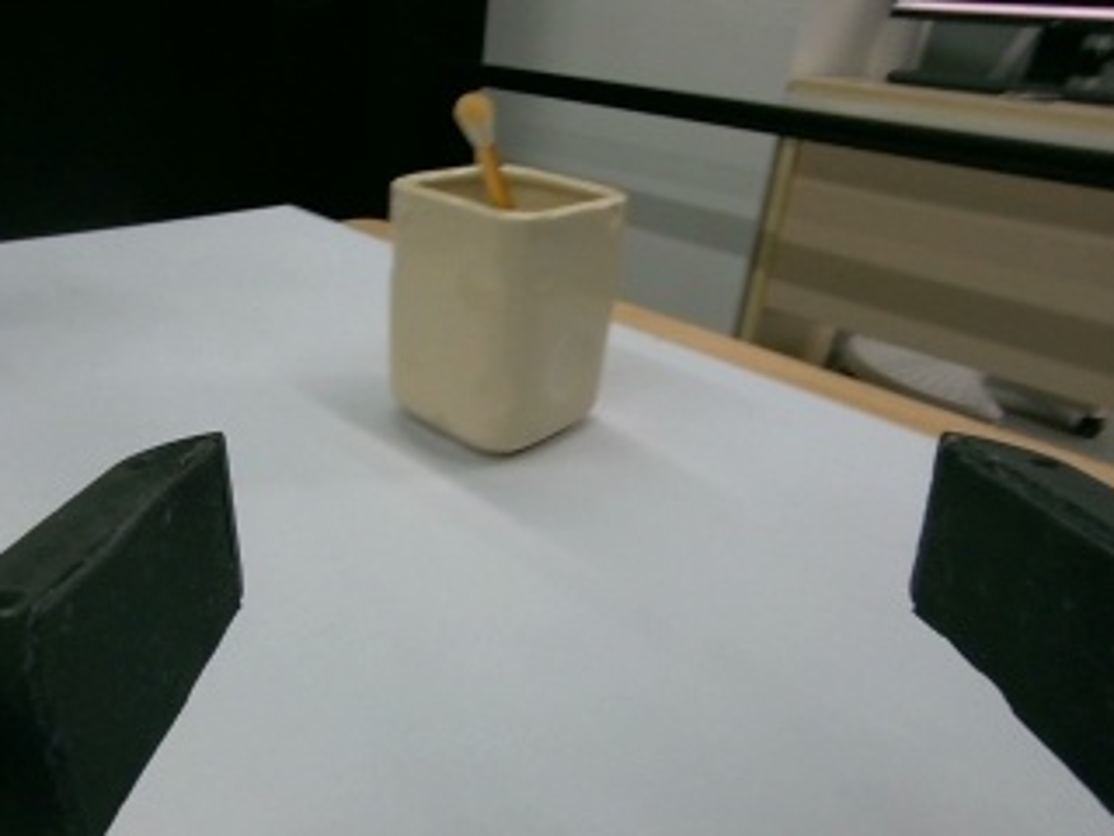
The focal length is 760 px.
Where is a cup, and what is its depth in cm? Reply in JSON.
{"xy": [503, 269], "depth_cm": 28.3}
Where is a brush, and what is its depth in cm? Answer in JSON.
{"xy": [471, 106], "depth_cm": 25.4}
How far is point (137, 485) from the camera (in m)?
0.08
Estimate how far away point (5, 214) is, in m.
1.03
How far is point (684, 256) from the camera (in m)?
1.58
